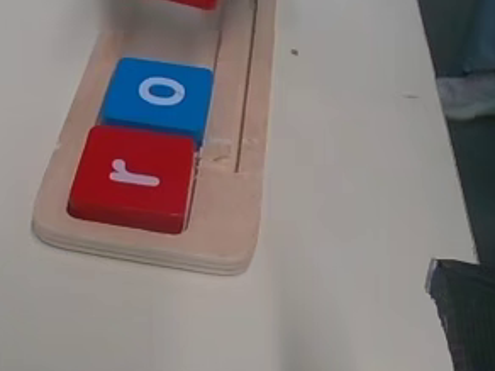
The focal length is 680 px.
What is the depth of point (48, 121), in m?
0.208
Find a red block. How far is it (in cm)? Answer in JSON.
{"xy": [136, 173], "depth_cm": 18.6}
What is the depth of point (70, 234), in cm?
17.9
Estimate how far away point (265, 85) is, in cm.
22.7
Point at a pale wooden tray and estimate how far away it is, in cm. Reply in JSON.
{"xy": [229, 41], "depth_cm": 24.0}
